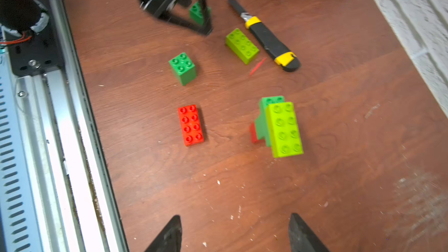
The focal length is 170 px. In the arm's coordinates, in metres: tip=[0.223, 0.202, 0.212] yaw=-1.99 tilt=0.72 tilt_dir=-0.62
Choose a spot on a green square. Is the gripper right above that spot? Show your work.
Green square: at (183, 67)
Going straight down, the gripper lands at: (217, 187)
Gap right in the picture ≈ -0.067 m
Gap up in the picture ≈ 0.184 m
Picture right, in the arm's axes = (cos(yaw), sin(yaw)) = (cos(-1.99), sin(-1.99)) = (-0.407, -0.913)
Picture up, in the arm's axes = (-sin(yaw), cos(yaw)) = (0.913, -0.407)
Move = gap right × picture right + gap up × picture up = -0.067 × (-0.407, -0.913) + 0.184 × (0.913, -0.407) = (0.195, -0.014) m
Goal = tip + move = (0.223, 0.202) + (0.195, -0.014) = (0.418, 0.188) m
Distance to move = √(0.195² + (-0.014)²) = 0.196 m
Lined up (within 0.02 m)? 0.196 ≥ 0.02, so no
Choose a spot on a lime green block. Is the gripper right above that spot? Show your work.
Lime green block: at (282, 127)
Going straight down, the gripper lands at: (217, 187)
Gap right in the picture ≈ 0.071 m
Gap up in the picture ≈ 0.076 m
Picture right, in the arm's axes = (cos(yaw), sin(yaw)) = (cos(-1.99), sin(-1.99)) = (-0.407, -0.913)
Picture up, in the arm's axes = (-sin(yaw), cos(yaw)) = (0.913, -0.407)
Move = gap right × picture right + gap up × picture up = 0.071 × (-0.407, -0.913) + 0.076 × (0.913, -0.407) = (0.040, -0.096) m
Goal = tip + move = (0.223, 0.202) + (0.040, -0.096) = (0.263, 0.106) m
Distance to move = √(0.040² + (-0.096)²) = 0.104 m
Lined up (within 0.02 m)? 0.104 ≥ 0.02, so no
